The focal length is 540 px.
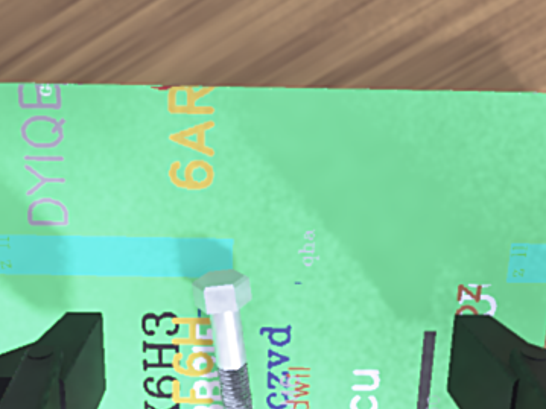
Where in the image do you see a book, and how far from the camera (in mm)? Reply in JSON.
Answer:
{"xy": [250, 196], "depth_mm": 135}

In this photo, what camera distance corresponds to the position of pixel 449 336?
0.146m

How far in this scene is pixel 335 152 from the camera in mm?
133

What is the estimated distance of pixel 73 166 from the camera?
0.431ft

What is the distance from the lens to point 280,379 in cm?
14.7

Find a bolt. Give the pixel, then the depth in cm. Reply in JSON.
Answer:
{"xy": [224, 310], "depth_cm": 12.8}

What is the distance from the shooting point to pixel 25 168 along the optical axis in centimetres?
13.1

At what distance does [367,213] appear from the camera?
0.137m

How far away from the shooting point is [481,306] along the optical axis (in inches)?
5.67

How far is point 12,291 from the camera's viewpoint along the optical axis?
5.43 inches
